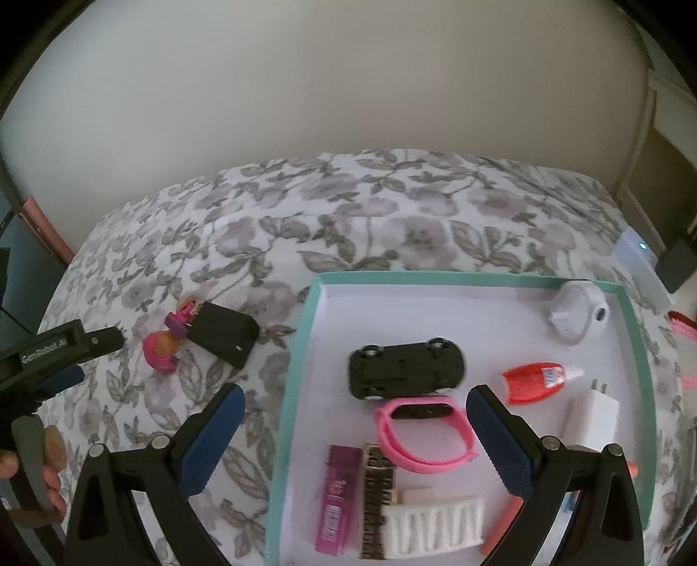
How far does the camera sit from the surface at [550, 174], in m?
Around 0.289m.
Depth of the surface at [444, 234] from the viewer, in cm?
Around 23.9cm.
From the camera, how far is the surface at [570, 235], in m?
Around 0.224m.
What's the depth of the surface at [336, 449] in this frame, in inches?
Around 6.0in.
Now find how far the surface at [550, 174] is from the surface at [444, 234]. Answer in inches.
Around 10.1in.
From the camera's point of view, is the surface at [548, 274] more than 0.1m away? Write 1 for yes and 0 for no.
1
